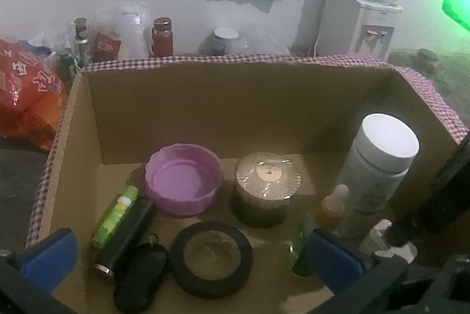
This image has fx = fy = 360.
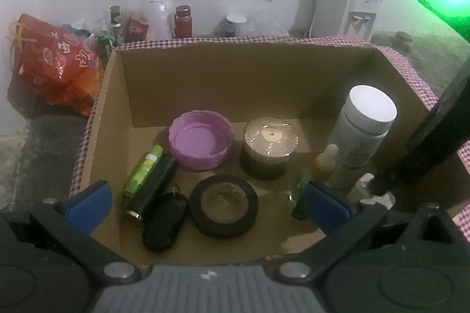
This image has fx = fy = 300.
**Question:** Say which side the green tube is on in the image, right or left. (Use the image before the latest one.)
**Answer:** left

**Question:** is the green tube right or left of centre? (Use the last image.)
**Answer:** left

